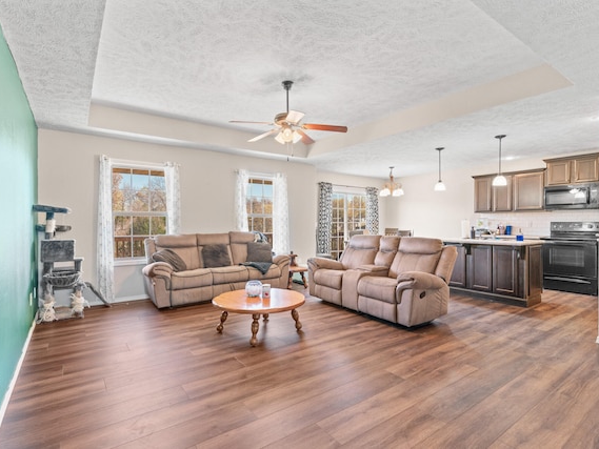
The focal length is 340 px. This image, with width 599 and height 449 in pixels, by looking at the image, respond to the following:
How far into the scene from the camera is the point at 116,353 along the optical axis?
319 cm

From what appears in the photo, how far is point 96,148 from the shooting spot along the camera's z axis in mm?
5140

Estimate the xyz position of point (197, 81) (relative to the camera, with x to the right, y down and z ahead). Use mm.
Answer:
(-1163, -1633, 3844)

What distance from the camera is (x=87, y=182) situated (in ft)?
16.7

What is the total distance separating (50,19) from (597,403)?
4464 mm

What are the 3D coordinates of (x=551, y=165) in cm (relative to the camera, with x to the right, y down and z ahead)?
(475, -111, 625)

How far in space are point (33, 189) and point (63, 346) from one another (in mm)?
1975

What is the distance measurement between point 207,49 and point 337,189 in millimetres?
5995

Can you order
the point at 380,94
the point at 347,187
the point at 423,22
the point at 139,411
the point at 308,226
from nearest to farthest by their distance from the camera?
the point at 139,411 → the point at 423,22 → the point at 380,94 → the point at 308,226 → the point at 347,187

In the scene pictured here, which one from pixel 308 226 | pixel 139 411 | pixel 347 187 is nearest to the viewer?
pixel 139 411

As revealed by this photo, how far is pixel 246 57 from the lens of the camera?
3.29 meters

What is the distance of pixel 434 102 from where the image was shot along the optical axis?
14.7 ft

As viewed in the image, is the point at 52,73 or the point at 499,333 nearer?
the point at 52,73

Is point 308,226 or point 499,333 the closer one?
point 499,333

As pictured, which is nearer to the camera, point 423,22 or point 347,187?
point 423,22

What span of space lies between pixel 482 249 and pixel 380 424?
412 centimetres

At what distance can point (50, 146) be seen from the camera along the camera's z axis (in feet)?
15.7

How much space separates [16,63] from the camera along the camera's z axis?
2.77m

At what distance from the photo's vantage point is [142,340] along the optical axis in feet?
11.7

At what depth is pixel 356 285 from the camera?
4.42 meters

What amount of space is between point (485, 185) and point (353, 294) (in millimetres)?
4705

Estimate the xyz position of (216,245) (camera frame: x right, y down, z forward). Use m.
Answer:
(-1.42, 0.36, 5.78)

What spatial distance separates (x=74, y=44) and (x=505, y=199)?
24.5ft
